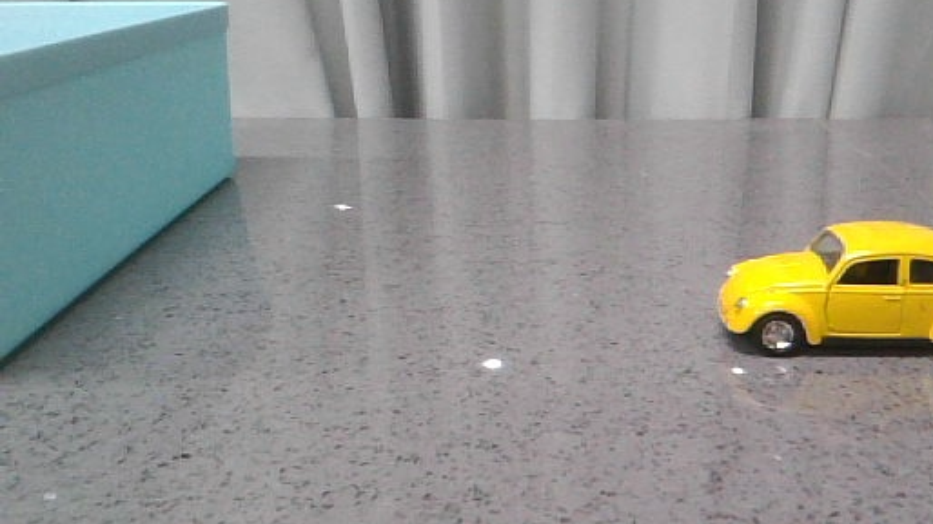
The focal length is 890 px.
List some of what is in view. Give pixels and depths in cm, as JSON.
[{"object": "yellow toy beetle car", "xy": [883, 280], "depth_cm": 31.3}, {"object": "grey curtain", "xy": [333, 19], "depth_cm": 79.1}]
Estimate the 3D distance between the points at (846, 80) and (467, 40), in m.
0.321
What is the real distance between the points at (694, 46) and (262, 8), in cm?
34.9
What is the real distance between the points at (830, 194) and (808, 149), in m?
0.049
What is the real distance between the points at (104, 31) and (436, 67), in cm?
27.6
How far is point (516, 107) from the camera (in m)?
0.853
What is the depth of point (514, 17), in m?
0.822
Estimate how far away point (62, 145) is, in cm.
35.1
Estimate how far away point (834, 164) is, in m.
0.766
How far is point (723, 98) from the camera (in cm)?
74.3
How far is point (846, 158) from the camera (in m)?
0.765
